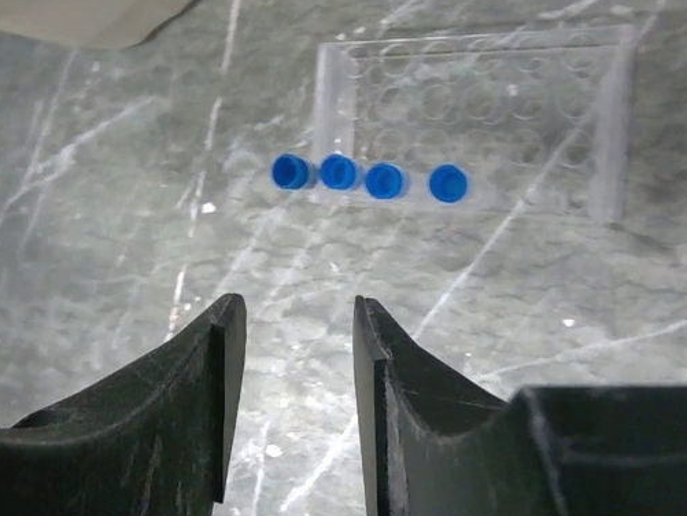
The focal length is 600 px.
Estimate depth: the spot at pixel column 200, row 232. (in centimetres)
It's 34.6 cm away.
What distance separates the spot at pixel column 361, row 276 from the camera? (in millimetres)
Around 307 mm.
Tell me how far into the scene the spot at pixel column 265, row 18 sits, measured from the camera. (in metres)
Its depth is about 0.323 m.
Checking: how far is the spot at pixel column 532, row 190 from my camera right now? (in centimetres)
27.3 cm.
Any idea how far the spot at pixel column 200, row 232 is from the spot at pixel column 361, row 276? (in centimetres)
About 10.3 cm, straight-line.
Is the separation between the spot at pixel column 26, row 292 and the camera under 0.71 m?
yes
